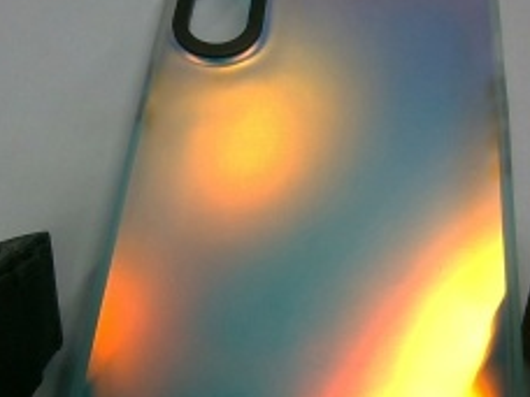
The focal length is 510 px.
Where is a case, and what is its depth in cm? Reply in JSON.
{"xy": [310, 286], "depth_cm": 9.0}
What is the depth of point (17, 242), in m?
0.080
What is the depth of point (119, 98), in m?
0.116
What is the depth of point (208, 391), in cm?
8.5
